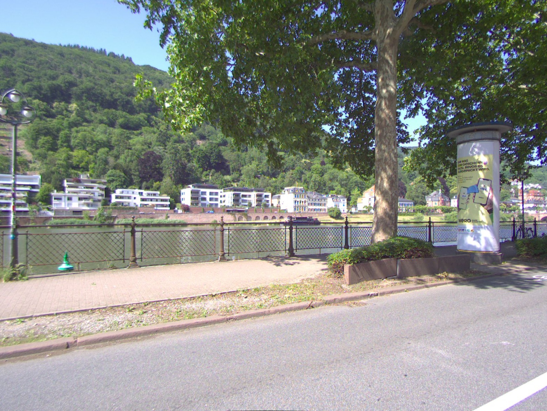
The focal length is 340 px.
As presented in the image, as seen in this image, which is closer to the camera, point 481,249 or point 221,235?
point 221,235

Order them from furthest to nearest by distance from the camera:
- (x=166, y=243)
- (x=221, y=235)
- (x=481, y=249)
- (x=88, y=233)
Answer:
(x=481, y=249), (x=221, y=235), (x=166, y=243), (x=88, y=233)

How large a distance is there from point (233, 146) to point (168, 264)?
12.3 feet

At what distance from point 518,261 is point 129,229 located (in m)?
11.9

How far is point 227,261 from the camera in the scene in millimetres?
9553

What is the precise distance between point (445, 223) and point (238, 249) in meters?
10.7

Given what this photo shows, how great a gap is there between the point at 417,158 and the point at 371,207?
1633 cm

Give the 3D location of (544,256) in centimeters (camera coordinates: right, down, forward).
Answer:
(924, 168, 1158)

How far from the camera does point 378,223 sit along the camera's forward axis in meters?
8.96

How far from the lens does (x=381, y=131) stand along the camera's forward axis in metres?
8.91

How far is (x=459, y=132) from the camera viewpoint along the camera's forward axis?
36.7 ft

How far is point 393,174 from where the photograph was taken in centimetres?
901

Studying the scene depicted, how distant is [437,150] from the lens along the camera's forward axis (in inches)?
753

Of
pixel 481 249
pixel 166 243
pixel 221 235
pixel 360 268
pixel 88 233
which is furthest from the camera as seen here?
pixel 481 249

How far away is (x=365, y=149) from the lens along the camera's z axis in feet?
50.7

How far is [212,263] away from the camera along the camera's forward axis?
905 cm

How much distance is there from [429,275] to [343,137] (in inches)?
407

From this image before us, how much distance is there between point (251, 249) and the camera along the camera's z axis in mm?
10572

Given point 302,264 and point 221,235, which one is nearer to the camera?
point 302,264

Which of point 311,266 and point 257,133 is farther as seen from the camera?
point 257,133

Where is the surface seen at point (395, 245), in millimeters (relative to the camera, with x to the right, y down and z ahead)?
(2891, 910, 8036)

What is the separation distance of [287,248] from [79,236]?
6.10 metres

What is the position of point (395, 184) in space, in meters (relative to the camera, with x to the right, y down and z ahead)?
(3.26, -0.53, 9.08)
